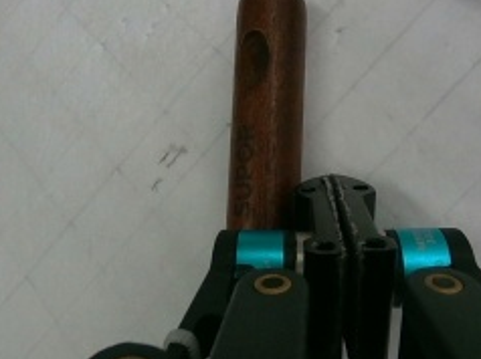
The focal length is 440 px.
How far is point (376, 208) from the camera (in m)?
0.11
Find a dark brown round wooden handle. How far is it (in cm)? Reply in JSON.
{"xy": [265, 164], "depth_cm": 9.4}
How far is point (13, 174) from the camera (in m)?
0.15
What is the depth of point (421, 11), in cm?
11.0
